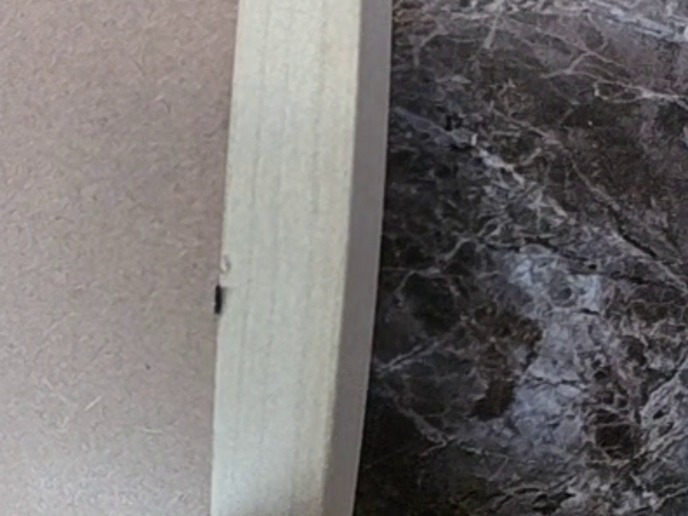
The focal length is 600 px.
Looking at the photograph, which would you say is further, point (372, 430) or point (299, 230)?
point (372, 430)

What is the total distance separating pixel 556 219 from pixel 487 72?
0.090 feet

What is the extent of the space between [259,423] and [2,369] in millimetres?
64

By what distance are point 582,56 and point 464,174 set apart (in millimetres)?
30

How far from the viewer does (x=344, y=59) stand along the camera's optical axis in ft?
0.267

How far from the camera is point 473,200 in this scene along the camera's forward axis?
0.324ft

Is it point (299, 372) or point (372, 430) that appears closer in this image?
point (299, 372)

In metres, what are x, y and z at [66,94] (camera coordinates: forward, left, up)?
(0.104, 0.053, 0.033)

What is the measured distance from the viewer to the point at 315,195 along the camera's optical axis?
8.3cm

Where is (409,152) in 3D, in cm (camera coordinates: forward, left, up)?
(10.1, -1.1, 1.8)

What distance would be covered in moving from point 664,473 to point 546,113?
66 mm

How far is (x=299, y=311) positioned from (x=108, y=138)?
0.168 feet

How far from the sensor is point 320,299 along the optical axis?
0.271 feet

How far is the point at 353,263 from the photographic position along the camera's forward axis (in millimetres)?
84

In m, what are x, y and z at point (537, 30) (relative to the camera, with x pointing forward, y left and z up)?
(0.094, -0.034, 0.039)

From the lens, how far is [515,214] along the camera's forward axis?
0.319ft

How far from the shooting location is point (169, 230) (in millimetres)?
100

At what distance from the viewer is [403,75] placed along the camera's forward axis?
0.100m

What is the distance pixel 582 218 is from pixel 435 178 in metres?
0.026

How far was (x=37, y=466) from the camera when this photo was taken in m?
0.108
